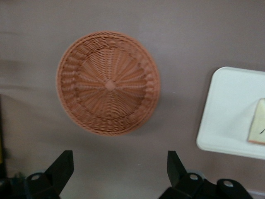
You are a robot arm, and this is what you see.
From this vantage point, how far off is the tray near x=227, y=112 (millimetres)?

493

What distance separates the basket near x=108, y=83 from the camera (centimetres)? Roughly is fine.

49

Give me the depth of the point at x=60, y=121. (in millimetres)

545

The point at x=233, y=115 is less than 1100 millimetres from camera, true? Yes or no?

Yes

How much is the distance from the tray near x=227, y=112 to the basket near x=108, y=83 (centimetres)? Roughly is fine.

38

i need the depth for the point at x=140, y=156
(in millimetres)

553

